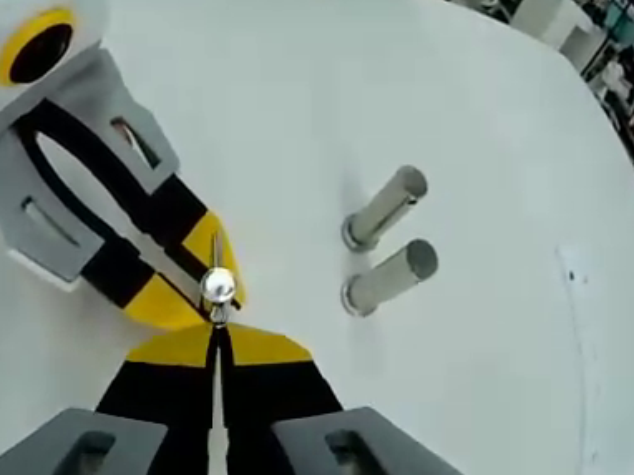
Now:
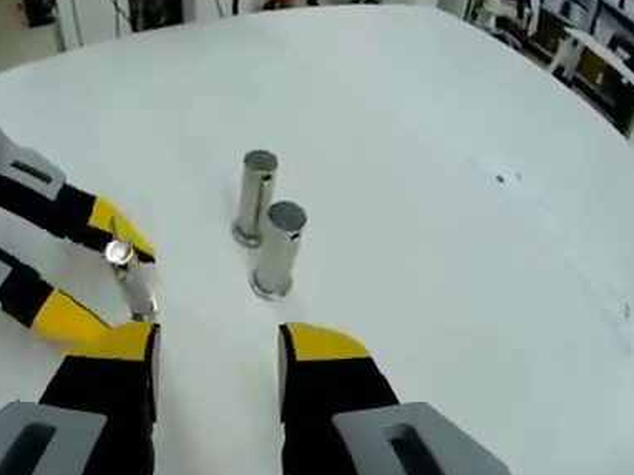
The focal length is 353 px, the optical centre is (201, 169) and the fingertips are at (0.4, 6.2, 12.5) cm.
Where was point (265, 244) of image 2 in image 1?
[375, 261]
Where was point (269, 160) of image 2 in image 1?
[421, 184]
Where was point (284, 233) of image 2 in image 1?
[410, 272]
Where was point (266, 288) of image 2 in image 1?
[354, 301]
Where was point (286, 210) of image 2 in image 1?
[423, 250]
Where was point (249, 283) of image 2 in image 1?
[341, 288]
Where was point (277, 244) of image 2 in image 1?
[393, 273]
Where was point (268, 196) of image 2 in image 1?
[400, 215]
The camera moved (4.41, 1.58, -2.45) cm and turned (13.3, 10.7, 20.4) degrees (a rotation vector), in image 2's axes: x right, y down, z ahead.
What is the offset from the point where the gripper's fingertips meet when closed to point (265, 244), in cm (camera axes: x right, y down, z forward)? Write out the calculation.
In image 1: (375, 261)
Lens distortion: too large to triangulate
Estimated depth ≈ 17.2 cm
Right of the camera ≈ 3.2 cm
Down from the camera ≈ 3.8 cm
From the fingertips = (right, down, depth) - fingertips = (3.2, 3.8, 17.2) - (0.4, 6.2, 12.5) = (2.8, -2.4, 4.7) cm
Is that point where the fingertips would close? no
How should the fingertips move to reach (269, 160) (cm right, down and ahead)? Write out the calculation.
In image 1: (421, 184)
Lens distortion: too large to triangulate
Estimated depth ≈ 19.2 cm
Right of the camera = (x - centre x) * depth / focal length = (269 - 201) * 19.2 / 353 = 3.7 cm
Down from the camera = (y - centre y) * depth / focal length = (160 - 169) * 19.2 / 353 = -0.5 cm
From the fingertips = (right, down, depth) - fingertips = (3.7, -0.5, 19.2) - (0.4, 6.2, 12.5) = (3.3, -6.7, 6.7) cm
Is that point where the fingertips would close? no
